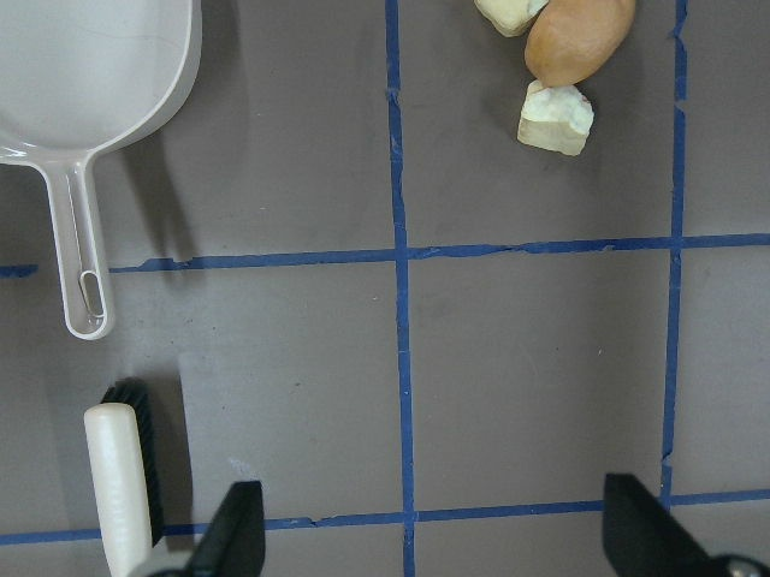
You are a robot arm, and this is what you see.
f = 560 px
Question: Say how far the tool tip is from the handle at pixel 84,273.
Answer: I'd put it at 330 millimetres.

